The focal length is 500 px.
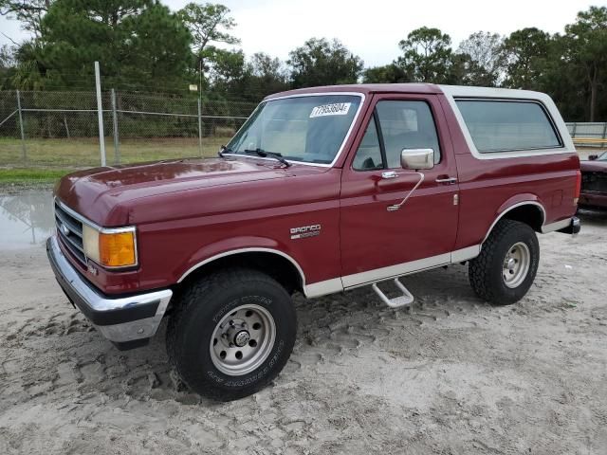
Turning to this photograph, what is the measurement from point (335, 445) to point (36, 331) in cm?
276

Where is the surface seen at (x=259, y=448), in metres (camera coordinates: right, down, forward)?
(-0.24, 1.23, 2.80)

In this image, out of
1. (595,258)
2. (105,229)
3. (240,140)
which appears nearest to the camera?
(105,229)

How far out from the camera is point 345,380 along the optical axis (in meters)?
3.52

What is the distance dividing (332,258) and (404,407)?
108cm

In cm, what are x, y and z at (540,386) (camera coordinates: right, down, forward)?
(162, 109, 346)

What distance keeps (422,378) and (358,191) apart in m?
1.40

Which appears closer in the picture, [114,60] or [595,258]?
[595,258]

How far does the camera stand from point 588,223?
9031 millimetres

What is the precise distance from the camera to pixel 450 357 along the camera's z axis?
12.7 feet

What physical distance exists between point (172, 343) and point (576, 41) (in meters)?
57.7

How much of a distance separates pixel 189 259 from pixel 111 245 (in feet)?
1.43

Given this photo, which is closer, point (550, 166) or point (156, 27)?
point (550, 166)

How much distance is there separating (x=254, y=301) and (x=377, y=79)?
57.8 metres

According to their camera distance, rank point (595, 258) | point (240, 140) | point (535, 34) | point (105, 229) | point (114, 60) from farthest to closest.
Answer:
point (535, 34) > point (114, 60) > point (595, 258) > point (240, 140) > point (105, 229)

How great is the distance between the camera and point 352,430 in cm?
296

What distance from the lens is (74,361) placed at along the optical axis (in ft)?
12.2

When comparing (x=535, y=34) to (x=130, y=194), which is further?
(x=535, y=34)

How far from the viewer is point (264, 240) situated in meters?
3.20

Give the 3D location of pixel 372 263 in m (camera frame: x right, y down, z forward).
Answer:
(0.52, 0.27, 3.80)

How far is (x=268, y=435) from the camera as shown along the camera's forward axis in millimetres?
2922

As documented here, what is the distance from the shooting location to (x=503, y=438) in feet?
9.57

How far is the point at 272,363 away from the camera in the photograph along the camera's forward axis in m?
3.38
